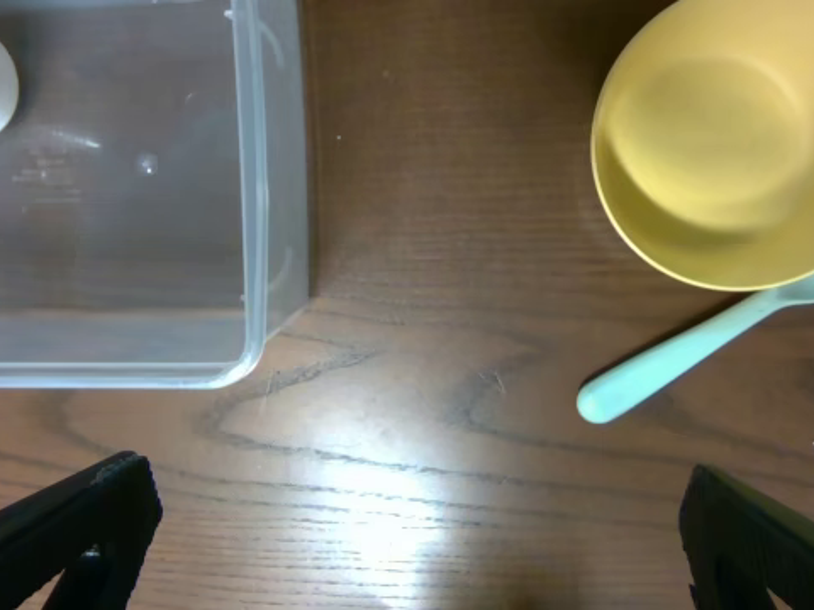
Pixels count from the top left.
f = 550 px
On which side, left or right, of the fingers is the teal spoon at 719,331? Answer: right
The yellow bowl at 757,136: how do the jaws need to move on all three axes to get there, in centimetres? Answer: You'd move 15.8 cm to the right, 3.7 cm up and 18.9 cm forward.
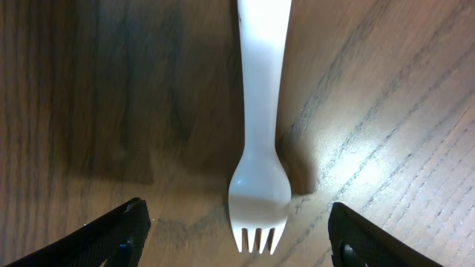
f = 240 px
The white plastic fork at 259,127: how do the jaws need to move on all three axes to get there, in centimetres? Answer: You'd move 0.9 cm to the right, 3.4 cm up and 1.5 cm forward.
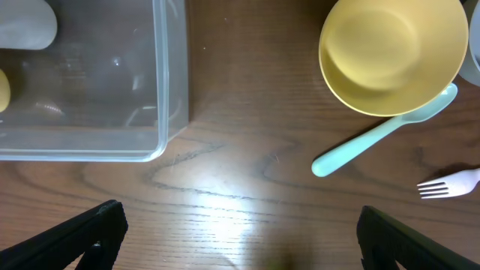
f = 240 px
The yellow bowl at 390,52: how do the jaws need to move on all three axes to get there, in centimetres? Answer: You'd move 15.4 cm to the right, 4.5 cm up and 18.7 cm forward.
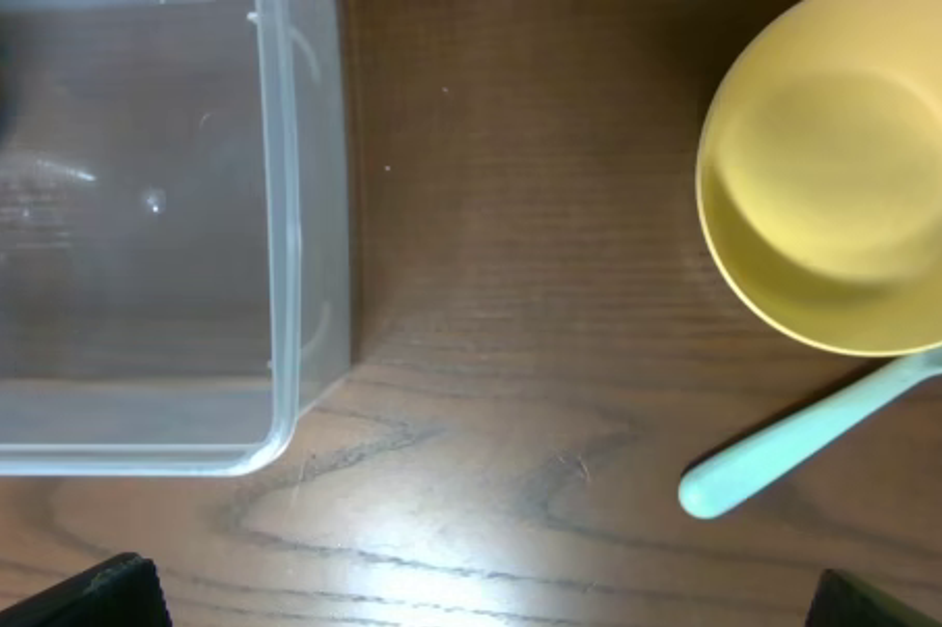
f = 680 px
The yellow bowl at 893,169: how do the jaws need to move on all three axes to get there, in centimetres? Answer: You'd move 15.6 cm to the right, 3.6 cm up and 18.9 cm forward.
